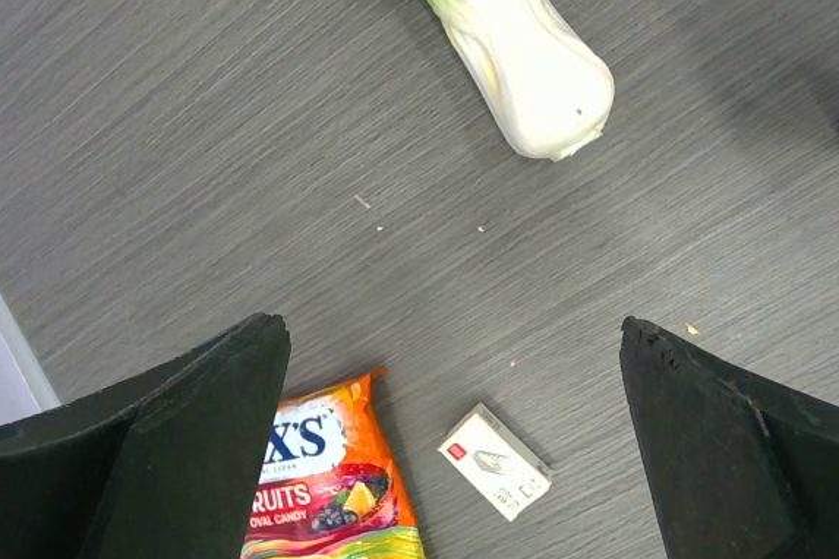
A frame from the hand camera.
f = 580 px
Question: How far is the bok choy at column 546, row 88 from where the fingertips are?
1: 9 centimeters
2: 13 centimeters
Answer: 2

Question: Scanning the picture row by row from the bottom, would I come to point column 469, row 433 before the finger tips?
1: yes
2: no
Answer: 1

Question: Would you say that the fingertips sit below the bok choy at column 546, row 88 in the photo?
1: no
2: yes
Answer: 2

